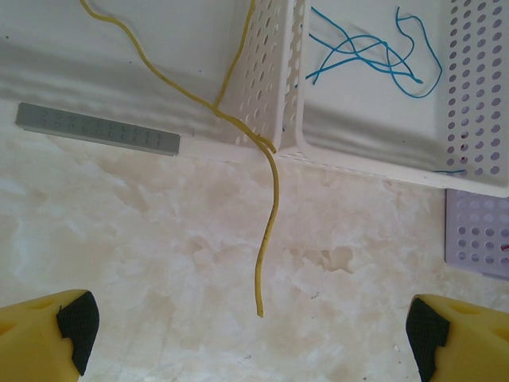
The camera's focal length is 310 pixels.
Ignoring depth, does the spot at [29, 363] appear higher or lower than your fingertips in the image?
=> lower
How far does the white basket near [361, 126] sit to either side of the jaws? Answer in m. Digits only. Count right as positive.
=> +0.119
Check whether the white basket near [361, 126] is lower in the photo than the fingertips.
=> no
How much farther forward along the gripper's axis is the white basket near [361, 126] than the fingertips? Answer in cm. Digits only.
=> 26.7
